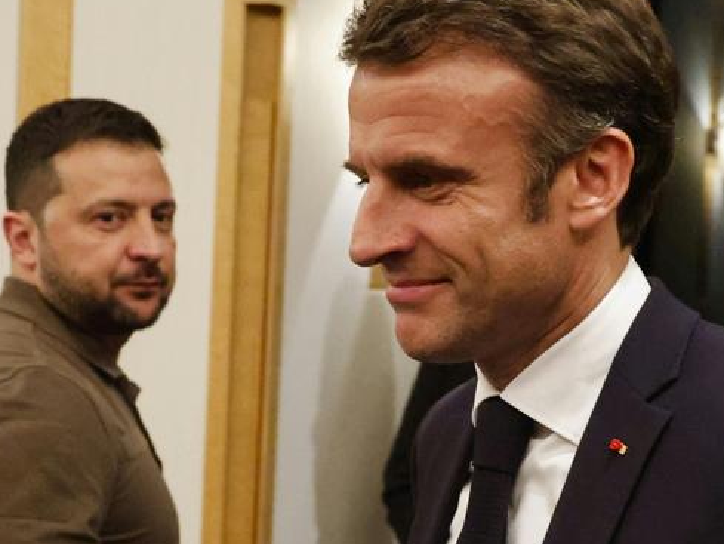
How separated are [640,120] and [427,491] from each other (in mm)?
461

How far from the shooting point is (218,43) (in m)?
2.90

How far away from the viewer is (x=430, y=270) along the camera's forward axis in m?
1.23

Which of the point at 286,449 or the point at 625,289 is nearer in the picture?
the point at 625,289

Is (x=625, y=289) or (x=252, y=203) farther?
(x=252, y=203)

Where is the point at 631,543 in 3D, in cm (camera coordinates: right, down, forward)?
(22, 22, 114)

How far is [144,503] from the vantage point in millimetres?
2263

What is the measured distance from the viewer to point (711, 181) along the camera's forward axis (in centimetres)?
352

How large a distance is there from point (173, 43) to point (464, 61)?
180 centimetres

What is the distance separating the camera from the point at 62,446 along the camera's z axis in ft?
6.92

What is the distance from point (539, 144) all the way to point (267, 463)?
184cm

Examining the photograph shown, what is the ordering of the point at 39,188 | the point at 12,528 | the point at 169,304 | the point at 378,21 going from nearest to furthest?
the point at 378,21
the point at 12,528
the point at 39,188
the point at 169,304

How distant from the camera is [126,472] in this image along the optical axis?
224 cm

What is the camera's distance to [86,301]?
95.8 inches

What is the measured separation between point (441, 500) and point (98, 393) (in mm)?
996

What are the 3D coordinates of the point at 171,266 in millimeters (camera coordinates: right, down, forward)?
(-355, -11, 2597)

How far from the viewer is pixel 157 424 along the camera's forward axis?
3.00 m

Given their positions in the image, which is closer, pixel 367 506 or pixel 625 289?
pixel 625 289

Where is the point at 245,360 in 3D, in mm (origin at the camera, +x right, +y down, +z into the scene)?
(-245, 186, 2928)

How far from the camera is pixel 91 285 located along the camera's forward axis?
2.45 meters

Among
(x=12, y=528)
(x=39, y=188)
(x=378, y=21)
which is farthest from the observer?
(x=39, y=188)

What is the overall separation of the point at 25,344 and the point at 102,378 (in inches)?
6.8

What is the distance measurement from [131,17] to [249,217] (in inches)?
19.6
